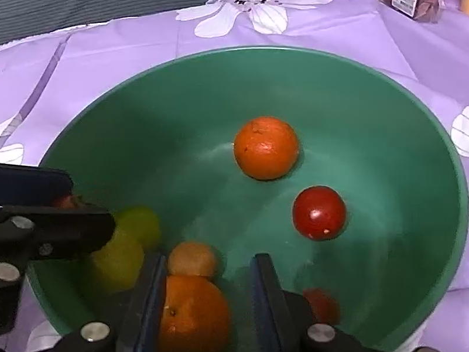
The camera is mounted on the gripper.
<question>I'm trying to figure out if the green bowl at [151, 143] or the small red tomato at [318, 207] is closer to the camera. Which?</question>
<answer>small red tomato</answer>
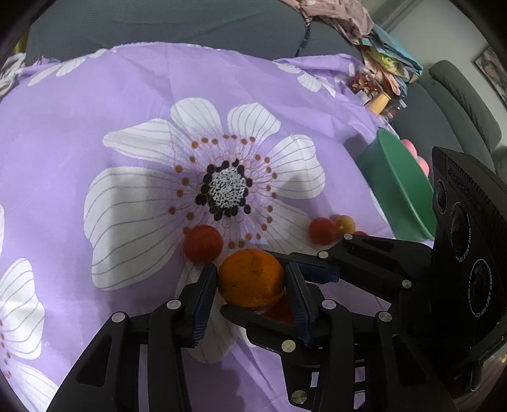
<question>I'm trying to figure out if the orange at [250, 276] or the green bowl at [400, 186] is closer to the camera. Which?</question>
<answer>orange</answer>
